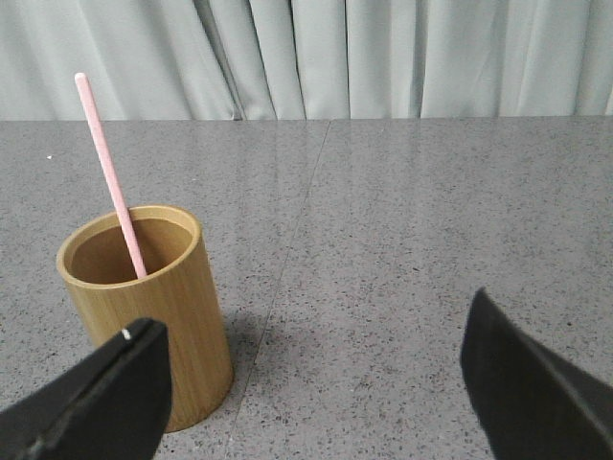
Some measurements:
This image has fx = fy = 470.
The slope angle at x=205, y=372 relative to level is 89°.
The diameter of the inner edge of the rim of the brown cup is 0.08 m.
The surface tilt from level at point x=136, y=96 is 88°.
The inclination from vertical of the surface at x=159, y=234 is 4°.
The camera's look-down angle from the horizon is 35°.
